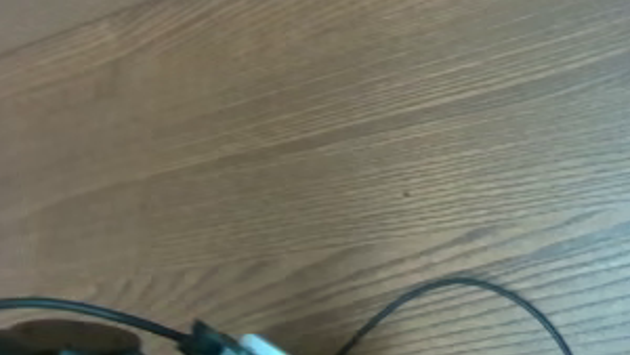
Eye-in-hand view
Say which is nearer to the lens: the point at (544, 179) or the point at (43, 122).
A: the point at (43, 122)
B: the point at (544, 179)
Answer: B
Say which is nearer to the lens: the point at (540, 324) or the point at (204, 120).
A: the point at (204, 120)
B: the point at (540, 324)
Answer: B
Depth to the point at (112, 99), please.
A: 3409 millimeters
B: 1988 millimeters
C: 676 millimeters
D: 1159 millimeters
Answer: C
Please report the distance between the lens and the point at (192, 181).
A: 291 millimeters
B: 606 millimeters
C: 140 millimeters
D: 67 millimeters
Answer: B
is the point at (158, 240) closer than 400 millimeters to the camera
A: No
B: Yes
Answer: A
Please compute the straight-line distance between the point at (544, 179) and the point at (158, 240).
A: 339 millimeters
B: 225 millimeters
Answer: A
